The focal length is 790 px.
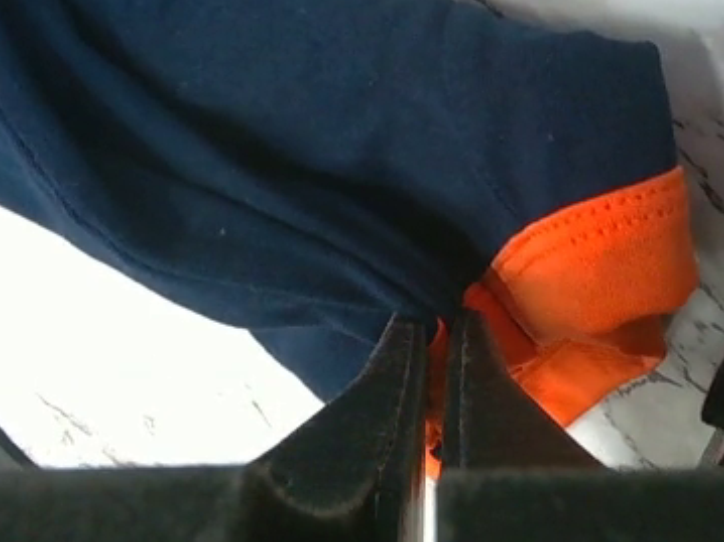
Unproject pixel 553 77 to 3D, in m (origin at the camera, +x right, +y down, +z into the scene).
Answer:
(0.031, -0.032, 0.125)

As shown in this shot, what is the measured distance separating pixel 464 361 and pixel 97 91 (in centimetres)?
10.8

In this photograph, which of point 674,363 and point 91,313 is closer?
point 674,363

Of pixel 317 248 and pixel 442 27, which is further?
pixel 317 248

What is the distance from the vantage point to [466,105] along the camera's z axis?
0.14m

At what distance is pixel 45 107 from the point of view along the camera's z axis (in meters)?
0.18

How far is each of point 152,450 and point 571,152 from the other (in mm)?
239

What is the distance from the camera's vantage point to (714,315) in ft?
0.47

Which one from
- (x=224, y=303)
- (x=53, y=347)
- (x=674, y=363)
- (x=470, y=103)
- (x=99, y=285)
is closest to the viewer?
(x=470, y=103)

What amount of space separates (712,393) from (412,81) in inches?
3.02

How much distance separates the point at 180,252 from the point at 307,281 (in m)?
0.03

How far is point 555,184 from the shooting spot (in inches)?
5.12

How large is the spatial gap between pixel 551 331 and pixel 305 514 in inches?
4.02

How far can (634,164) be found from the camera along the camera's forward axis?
0.12m

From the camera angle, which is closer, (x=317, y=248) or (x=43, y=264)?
(x=317, y=248)

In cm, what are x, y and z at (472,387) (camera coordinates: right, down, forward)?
(1.4, 1.5, 10.1)

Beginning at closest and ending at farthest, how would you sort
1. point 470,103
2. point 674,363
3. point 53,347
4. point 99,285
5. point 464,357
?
1. point 464,357
2. point 470,103
3. point 674,363
4. point 99,285
5. point 53,347

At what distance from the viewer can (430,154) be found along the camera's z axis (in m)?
0.15

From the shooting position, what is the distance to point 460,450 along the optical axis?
0.08 metres

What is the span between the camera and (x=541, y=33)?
129mm

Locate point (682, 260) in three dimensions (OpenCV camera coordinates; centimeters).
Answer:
(5.4, -0.2, 12.8)

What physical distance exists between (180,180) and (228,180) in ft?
0.04

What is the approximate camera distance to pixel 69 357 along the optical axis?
0.32m
